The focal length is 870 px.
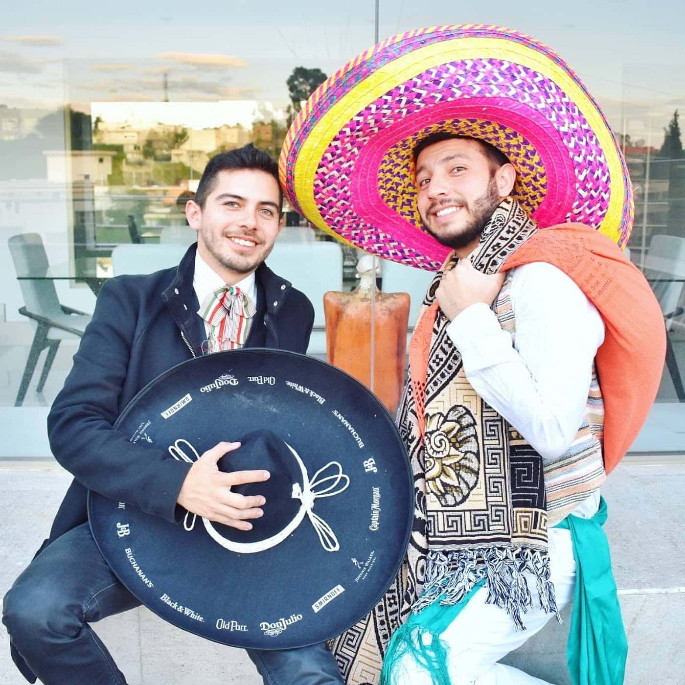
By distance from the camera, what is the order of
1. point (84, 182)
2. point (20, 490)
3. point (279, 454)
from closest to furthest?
point (279, 454), point (20, 490), point (84, 182)

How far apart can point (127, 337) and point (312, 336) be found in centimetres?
160

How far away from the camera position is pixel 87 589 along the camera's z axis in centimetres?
171

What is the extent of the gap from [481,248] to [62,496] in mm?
1921

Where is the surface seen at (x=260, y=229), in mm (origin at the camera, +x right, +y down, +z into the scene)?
(-197, -269, 2066)

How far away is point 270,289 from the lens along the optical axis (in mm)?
2086

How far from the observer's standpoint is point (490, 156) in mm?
1971

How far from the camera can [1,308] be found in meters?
3.75

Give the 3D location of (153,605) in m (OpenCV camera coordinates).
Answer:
(-0.36, 0.50, 1.66)

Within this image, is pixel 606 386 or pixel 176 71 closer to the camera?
pixel 606 386

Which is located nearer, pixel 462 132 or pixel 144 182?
pixel 462 132

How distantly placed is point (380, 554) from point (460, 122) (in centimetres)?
94

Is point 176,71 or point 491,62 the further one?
point 176,71

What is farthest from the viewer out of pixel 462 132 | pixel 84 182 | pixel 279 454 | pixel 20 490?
pixel 84 182

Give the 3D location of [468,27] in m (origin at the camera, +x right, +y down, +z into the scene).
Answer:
(0.26, -0.65, 1.79)

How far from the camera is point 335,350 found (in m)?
3.41

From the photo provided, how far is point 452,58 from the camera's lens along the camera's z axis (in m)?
1.75

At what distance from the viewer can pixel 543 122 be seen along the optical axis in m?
1.82

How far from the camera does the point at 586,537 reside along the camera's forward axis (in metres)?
1.77

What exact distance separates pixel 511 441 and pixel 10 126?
9.20 feet

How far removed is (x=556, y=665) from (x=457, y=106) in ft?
4.57

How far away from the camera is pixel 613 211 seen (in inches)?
79.2

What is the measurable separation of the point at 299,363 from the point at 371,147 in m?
0.62
